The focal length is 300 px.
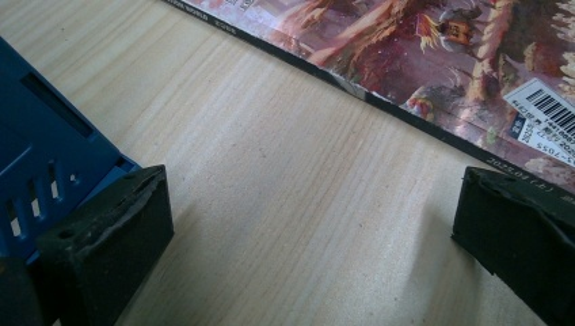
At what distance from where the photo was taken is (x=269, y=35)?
0.417ft

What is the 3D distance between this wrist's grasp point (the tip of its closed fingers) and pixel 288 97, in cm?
3.6

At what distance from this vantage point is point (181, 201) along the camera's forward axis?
101 mm

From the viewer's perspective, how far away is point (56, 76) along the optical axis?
0.127 metres

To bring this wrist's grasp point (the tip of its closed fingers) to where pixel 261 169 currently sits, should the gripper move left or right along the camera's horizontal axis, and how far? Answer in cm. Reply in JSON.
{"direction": "left", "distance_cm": 1.9}

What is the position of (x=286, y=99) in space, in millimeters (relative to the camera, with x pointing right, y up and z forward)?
(0, 26, 120)

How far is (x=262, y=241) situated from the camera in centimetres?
9.5

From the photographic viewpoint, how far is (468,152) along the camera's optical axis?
107 mm

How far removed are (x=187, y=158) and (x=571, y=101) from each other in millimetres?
144

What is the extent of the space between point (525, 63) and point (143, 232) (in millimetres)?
150

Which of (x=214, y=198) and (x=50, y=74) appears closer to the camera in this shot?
(x=214, y=198)

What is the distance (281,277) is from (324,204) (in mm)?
28

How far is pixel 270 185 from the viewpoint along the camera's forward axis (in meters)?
0.103

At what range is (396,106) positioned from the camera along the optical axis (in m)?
0.110

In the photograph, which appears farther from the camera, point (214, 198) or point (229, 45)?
point (229, 45)

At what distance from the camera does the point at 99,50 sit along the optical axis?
133 mm

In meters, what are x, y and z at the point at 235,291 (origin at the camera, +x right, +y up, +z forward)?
(-0.016, -0.039, 0.089)

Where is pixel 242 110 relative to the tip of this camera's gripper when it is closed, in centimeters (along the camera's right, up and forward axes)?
(-2.8, 2.8, 0.4)

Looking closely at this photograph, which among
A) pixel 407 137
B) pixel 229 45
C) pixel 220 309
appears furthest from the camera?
pixel 229 45

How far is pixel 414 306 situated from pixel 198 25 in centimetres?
14.5

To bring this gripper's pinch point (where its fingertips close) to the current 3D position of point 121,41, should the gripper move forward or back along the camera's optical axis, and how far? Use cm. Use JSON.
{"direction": "forward", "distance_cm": 2.2}

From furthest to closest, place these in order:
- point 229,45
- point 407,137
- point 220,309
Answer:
point 229,45, point 407,137, point 220,309

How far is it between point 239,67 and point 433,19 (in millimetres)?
88

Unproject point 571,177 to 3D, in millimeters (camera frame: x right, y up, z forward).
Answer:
(96, -5, 98)

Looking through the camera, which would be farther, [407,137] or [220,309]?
[407,137]

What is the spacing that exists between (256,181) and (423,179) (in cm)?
5.9

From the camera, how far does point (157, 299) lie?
8.8 cm
